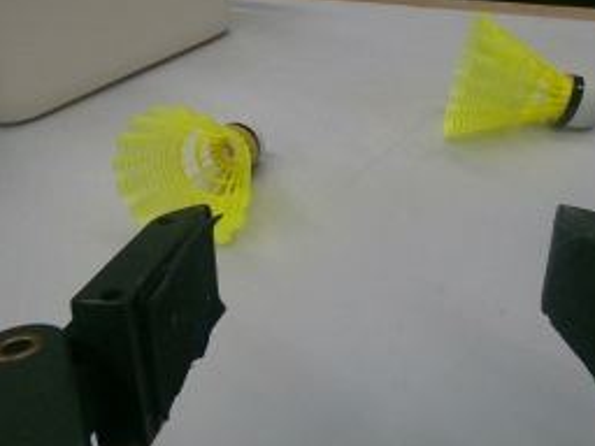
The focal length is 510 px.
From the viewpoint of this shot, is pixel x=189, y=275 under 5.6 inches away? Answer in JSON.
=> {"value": true}
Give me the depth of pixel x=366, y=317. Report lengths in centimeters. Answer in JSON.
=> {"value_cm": 18.3}
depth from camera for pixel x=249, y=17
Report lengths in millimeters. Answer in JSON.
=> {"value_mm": 527}
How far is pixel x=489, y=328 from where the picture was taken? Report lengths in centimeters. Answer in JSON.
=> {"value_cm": 16.9}
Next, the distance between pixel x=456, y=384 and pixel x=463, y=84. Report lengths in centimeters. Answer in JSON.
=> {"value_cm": 15.8}
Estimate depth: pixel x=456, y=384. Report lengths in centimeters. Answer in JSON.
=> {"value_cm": 15.4}
